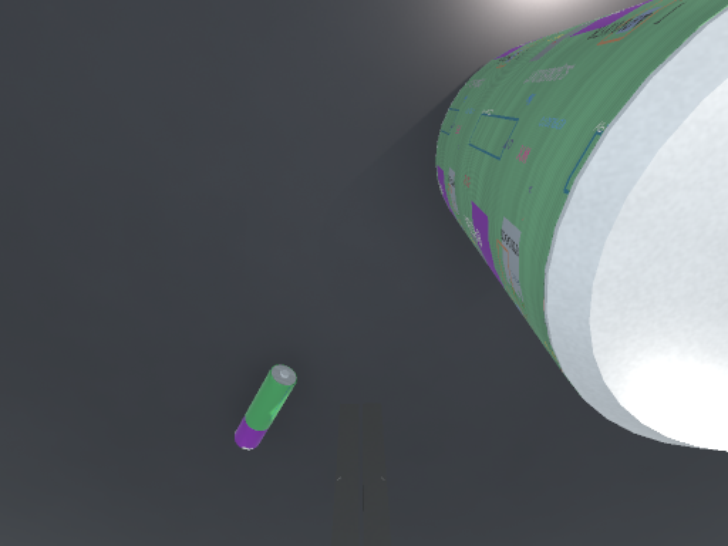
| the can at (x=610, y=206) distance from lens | 4.6 cm. |
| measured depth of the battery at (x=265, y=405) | 18.6 cm. |
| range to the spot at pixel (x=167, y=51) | 13.5 cm. |
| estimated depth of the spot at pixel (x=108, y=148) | 14.9 cm. |
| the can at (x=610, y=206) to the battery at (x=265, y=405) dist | 17.7 cm. |
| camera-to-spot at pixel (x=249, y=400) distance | 20.4 cm. |
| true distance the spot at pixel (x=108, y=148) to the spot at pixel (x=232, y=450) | 16.9 cm. |
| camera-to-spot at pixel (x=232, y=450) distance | 22.0 cm. |
